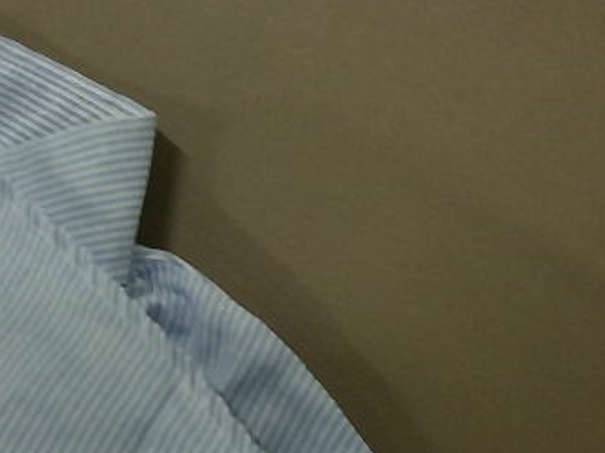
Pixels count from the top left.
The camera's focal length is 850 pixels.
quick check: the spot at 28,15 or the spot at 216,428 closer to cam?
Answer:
The spot at 216,428
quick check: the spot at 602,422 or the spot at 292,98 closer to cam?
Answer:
The spot at 602,422
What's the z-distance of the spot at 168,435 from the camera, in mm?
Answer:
198 millimeters
